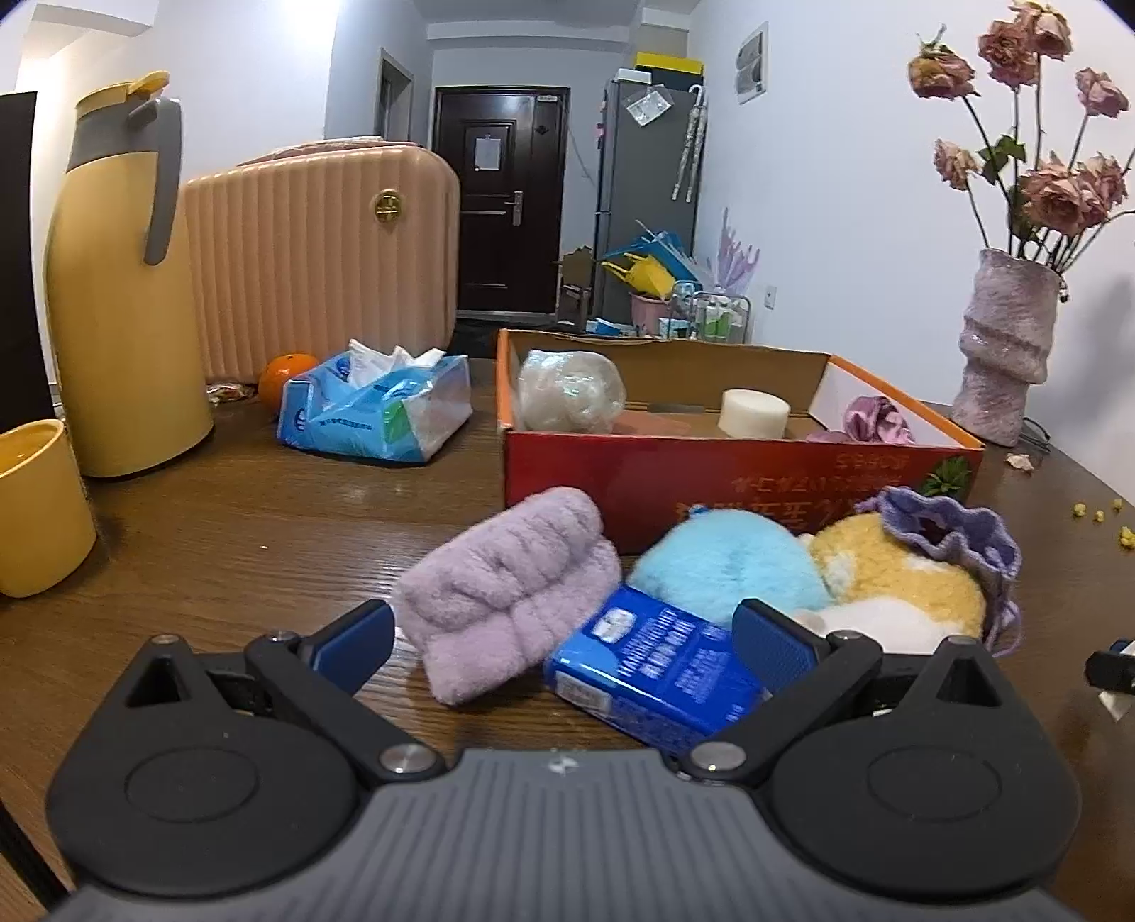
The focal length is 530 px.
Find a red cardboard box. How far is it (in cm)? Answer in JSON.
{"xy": [738, 475], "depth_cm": 26.2}
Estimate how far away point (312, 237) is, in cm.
40.8
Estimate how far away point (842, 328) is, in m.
1.28
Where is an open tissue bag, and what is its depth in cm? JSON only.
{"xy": [375, 408], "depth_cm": 35.2}
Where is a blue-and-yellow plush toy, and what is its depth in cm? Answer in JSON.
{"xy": [815, 579], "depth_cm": 21.7}
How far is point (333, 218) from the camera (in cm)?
40.2
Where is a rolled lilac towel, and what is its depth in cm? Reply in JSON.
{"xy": [508, 592], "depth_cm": 19.5}
